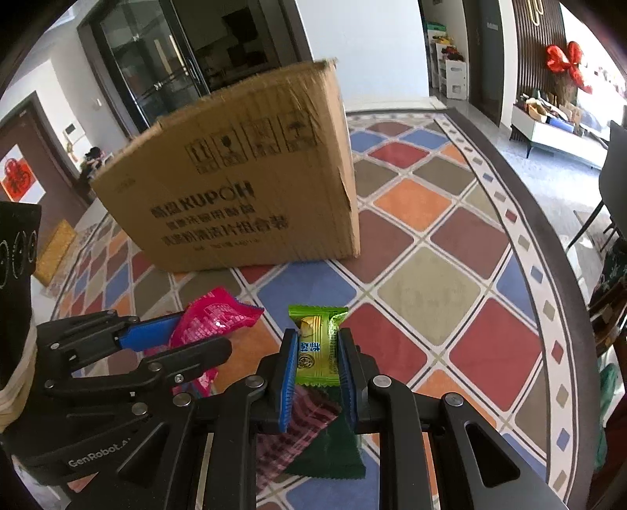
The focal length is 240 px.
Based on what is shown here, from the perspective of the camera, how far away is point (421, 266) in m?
0.190

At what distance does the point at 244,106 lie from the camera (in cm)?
10.2

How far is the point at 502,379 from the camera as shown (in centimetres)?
12.0

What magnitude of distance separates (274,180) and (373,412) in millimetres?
135

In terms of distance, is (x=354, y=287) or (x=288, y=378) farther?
(x=354, y=287)

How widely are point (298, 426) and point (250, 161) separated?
162 millimetres

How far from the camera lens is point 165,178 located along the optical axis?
14.0 centimetres

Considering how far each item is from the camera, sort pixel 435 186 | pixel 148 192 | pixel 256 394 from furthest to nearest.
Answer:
1. pixel 435 186
2. pixel 148 192
3. pixel 256 394

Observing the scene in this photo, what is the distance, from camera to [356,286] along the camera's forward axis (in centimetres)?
19.4

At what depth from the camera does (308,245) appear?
0.636ft

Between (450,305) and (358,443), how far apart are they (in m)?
0.119

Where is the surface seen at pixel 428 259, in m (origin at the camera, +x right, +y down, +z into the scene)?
(0.095, -0.009, 0.191)

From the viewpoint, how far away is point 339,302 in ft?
0.621

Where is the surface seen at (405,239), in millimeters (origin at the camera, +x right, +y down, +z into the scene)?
(80, -28, 210)

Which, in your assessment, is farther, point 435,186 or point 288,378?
point 435,186

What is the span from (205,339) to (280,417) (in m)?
0.069

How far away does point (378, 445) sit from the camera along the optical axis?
0.121 metres
